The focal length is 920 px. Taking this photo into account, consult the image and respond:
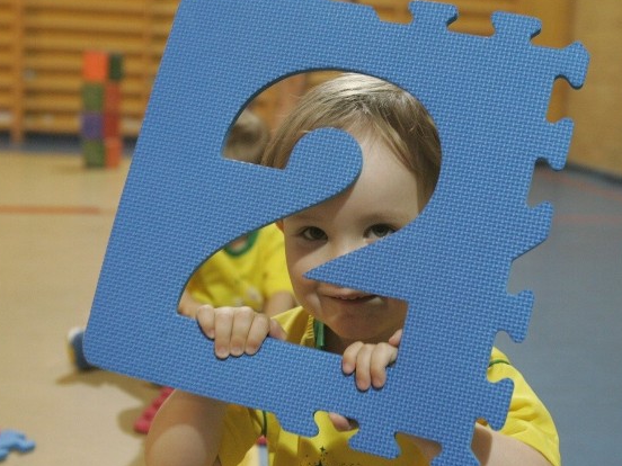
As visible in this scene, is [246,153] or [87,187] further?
[87,187]

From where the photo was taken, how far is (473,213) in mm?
734

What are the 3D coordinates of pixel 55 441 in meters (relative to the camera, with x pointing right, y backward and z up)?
(-0.44, -1.60, -0.36)

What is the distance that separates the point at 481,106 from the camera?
2.44 ft

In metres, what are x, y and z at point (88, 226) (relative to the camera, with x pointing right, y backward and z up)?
(-0.86, -3.60, 0.02)

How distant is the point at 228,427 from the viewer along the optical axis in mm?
911

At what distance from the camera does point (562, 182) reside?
19.4ft

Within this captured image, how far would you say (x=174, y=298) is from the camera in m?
0.78

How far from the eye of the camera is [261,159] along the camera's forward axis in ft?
3.25

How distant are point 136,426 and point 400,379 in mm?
1023

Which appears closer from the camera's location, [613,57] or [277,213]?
[277,213]

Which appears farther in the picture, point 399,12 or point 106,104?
point 399,12

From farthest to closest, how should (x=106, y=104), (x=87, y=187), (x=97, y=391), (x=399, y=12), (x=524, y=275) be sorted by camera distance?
(x=399, y=12)
(x=106, y=104)
(x=87, y=187)
(x=524, y=275)
(x=97, y=391)

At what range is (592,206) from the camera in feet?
15.8

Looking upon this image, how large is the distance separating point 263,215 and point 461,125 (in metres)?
0.18

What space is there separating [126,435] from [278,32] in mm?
1054

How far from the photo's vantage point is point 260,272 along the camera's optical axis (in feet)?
6.45

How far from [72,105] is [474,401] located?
6723mm

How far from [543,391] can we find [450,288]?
129cm

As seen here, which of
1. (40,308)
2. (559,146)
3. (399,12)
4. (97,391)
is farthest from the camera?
(399,12)

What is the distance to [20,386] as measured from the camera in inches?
72.9

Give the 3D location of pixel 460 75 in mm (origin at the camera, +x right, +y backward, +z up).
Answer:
(122, -752, 129)

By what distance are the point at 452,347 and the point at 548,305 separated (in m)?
2.03
